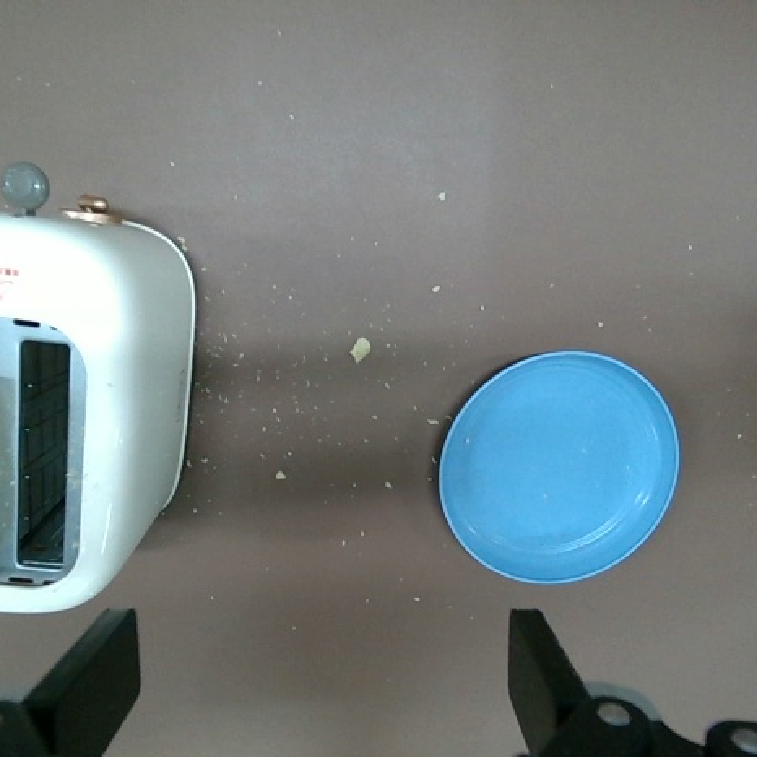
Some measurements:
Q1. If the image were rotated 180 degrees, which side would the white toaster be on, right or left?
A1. right

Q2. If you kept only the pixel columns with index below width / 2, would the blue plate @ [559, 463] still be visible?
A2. no

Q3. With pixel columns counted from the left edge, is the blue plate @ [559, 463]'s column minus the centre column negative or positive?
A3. positive

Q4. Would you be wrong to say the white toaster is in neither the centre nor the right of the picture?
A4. no

